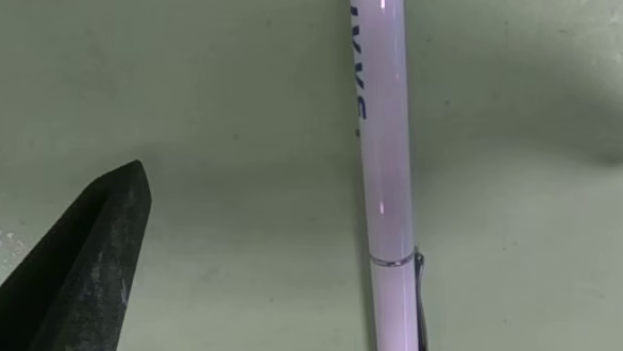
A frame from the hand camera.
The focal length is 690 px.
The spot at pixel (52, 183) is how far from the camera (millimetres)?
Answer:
Around 139 mm
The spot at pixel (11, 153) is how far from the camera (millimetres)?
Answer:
Around 136 mm
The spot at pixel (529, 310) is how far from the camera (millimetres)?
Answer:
Around 150 mm
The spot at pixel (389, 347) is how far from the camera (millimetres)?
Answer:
Around 148 mm
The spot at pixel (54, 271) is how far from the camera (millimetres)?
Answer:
Around 94 mm
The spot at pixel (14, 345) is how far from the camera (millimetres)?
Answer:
Around 82 mm
